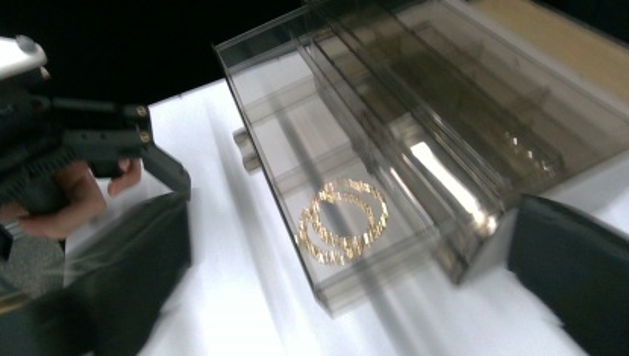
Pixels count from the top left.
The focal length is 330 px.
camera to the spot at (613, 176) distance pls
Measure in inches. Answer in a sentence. The z-distance from the camera to the spot at (613, 176) is 6.7 inches.
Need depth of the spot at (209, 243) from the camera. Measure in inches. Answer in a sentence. As far as I can tell, the spot at (209, 243) is 10.9 inches from the camera.
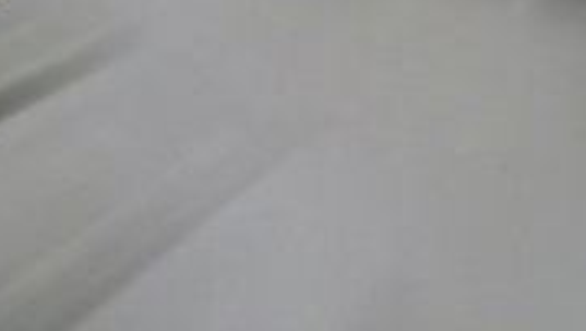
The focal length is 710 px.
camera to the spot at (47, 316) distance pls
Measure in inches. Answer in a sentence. The z-distance from the camera to the spot at (47, 316) is 6.6 inches.
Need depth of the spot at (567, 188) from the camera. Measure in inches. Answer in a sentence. As far as I can tell, the spot at (567, 188) is 10.0 inches from the camera.
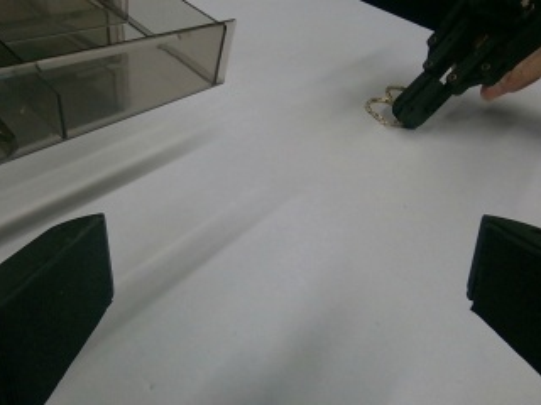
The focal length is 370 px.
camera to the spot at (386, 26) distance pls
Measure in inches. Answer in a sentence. The z-distance from the camera to the spot at (386, 26) is 19.8 inches.
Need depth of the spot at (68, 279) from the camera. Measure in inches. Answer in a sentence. As far as I can tell, the spot at (68, 279) is 2.8 inches from the camera.
